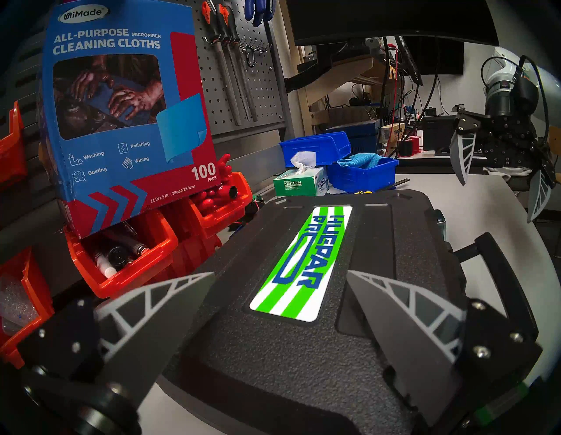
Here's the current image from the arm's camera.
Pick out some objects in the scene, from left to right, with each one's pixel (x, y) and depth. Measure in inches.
marker pen: [102, 262]; 8.2 in
cleaning cloth box: [124, 126]; 7.2 in
orange plastic bin: [153, 229]; 9.6 in
orange plastic bin: [192, 222]; 10.9 in
screwdriver: [209, 14]; 15.8 in
screwdriver: [227, 25]; 17.7 in
black plastic tool case: [238, 369]; 3.5 in
cleaning cloth box: [306, 179]; 21.4 in
blue plastic bin: [329, 148]; 22.2 in
blue plastic bin: [347, 179]; 22.3 in
blue cloth: [364, 161]; 22.7 in
black monitor: [423, 49]; 56.0 in

